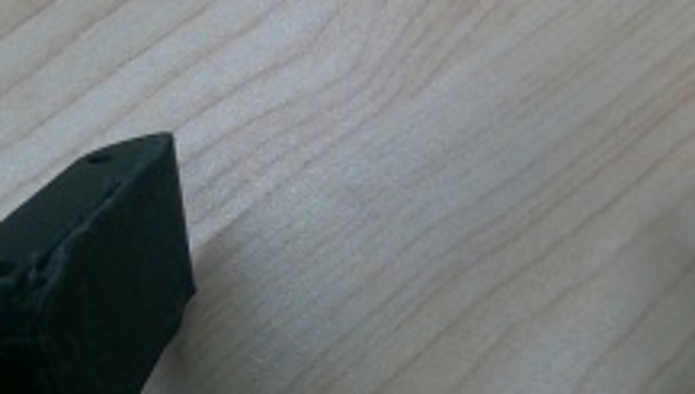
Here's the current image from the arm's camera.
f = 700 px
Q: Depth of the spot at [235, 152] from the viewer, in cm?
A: 11.5 cm
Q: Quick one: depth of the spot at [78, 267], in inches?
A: 2.8 in
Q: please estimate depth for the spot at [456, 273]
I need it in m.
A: 0.105 m
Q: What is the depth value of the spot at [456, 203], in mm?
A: 109 mm
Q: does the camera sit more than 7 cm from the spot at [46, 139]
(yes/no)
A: yes
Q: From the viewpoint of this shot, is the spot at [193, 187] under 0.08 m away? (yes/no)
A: no
